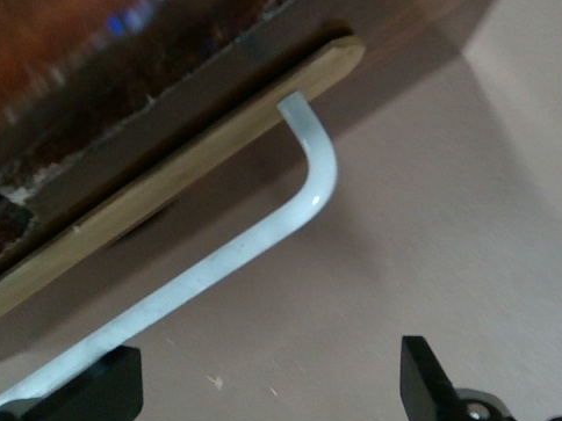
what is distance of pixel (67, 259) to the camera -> roughly 14.3 centimeters
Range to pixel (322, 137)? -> roughly 11.8 centimeters
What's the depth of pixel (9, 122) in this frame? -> roughly 7.3 centimeters
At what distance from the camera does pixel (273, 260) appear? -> roughly 27.6 centimeters
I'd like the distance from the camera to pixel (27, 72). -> roughly 7.0 centimeters
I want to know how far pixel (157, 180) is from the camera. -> roughly 12.4 centimeters
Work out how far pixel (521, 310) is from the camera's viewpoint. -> roughly 24.5 centimeters
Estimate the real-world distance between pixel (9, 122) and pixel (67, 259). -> roughly 8.0 centimeters
